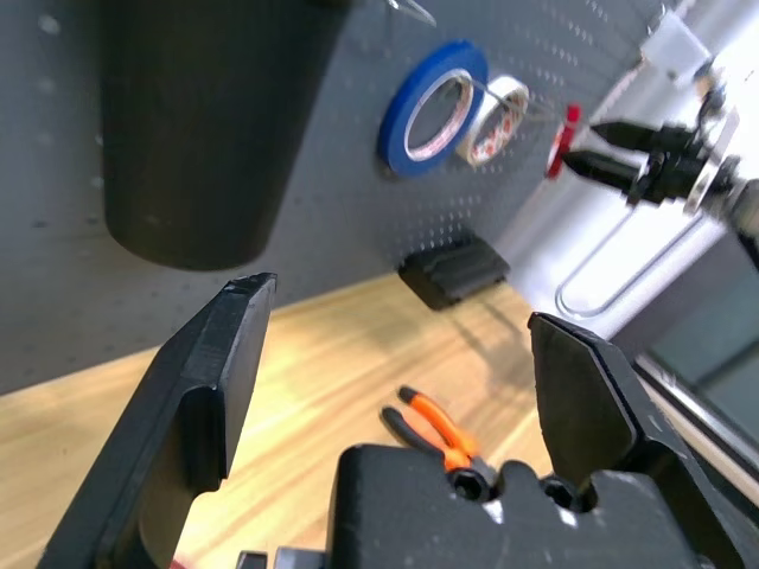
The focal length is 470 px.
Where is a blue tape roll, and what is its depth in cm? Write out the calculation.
Pixel: (457, 59)
Endpoints: (393, 171), (475, 47)
Apparent size = √((475 − 393)² + (171 − 47)²) = 149 px
Real size ≈ 11.6 cm
Depth = focal length × real size / apparent size = 470 × 11.6 / 149 = 36.6 cm
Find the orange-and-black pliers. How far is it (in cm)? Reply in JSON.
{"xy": [478, 485], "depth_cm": 6.2}
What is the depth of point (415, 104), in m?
0.352
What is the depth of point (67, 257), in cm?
25.9
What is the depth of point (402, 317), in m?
0.555
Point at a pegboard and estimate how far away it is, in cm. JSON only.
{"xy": [85, 302], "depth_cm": 29.0}
